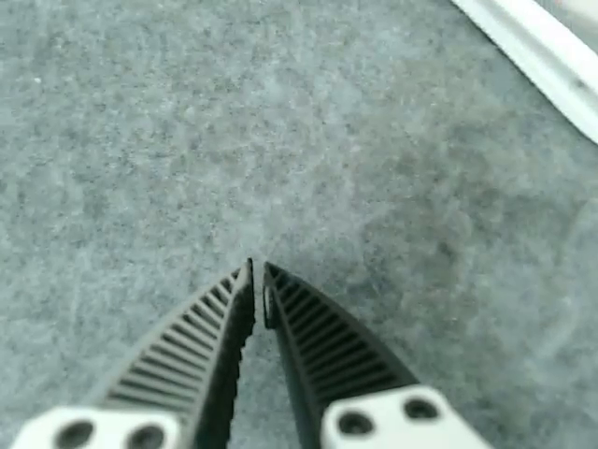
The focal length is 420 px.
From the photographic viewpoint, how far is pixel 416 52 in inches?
6.84

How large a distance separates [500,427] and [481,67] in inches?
5.42

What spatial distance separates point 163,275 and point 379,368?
93 mm

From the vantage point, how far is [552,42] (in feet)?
0.56

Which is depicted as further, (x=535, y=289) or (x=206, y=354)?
(x=535, y=289)

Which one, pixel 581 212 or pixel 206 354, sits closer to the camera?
pixel 206 354

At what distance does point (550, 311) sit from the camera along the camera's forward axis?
155mm

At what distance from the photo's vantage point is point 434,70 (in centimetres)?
17.2

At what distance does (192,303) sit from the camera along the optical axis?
11.0 cm

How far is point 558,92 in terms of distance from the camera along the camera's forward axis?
0.560 feet

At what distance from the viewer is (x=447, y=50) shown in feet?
0.57

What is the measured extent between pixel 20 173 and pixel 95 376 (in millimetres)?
81

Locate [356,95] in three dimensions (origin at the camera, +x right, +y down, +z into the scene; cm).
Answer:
(2.3, -5.3, 17.0)

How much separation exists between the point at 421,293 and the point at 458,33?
10.9 centimetres

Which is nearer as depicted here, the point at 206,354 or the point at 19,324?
the point at 206,354

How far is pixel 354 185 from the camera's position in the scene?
16.3 centimetres

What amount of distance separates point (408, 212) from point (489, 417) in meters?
0.08

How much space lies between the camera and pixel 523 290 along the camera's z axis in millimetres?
157

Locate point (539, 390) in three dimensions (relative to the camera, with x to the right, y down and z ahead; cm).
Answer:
(8.6, 5.8, 15.1)

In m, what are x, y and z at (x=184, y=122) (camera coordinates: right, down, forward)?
(-0.045, -0.042, 0.166)

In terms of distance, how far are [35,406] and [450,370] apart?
145 millimetres
